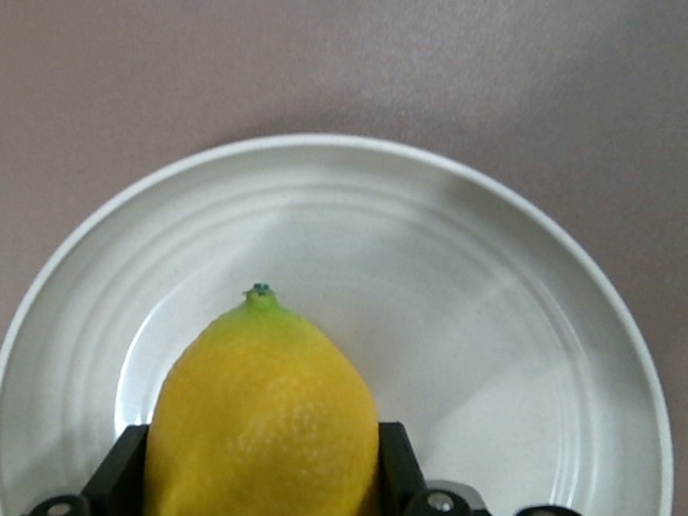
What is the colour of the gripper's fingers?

Black

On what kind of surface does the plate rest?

A plain, brownish-grey surface

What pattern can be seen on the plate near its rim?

The plate has concentric circular ridges near its rim.

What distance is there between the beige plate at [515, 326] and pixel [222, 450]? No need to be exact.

99 mm.

